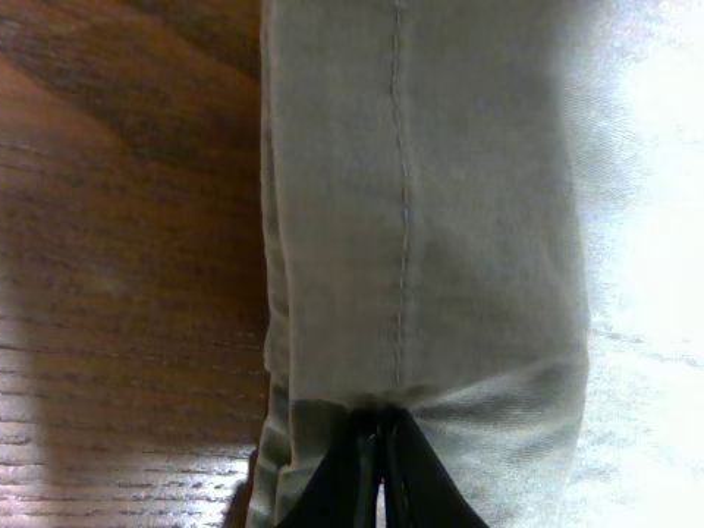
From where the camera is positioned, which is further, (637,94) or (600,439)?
(600,439)

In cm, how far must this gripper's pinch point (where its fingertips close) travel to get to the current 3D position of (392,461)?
2.3

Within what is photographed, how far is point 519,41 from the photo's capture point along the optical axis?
0.284 ft

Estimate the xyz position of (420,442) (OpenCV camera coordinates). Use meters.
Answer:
(0.011, 0.028, 0.075)

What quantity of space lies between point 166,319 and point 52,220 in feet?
0.077

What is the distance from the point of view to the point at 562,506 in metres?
0.125

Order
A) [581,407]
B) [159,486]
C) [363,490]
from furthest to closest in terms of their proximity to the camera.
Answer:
[581,407] > [159,486] > [363,490]

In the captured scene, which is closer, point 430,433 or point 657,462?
point 430,433

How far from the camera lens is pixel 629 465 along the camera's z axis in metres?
0.126

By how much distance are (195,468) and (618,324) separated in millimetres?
99

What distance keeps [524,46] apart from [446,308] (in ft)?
0.172

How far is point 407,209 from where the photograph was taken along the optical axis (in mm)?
90

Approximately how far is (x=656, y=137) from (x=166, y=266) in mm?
103

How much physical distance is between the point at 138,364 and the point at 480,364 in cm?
6.7

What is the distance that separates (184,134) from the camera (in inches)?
3.12

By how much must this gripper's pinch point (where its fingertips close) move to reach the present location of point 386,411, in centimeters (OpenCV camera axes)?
(0.2, -0.3, 0.4)

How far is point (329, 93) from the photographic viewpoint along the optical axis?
0.083 metres

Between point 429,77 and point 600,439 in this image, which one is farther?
point 600,439

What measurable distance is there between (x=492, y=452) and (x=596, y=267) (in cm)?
4.9

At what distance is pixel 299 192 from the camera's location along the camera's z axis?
8.5cm

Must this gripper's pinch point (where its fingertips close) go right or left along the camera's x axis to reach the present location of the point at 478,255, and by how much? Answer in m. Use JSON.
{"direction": "right", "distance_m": 0.021}

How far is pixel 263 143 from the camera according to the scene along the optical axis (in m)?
0.082

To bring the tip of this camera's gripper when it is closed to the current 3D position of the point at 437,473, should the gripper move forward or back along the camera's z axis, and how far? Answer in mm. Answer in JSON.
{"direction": "back", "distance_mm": 29}

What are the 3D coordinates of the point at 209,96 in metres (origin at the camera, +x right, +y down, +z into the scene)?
(-0.023, -0.027, 0.079)

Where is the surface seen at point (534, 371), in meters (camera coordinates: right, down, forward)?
(0.041, 0.024, 0.105)

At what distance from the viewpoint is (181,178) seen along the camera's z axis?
0.265ft

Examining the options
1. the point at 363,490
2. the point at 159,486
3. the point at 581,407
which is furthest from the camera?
the point at 581,407
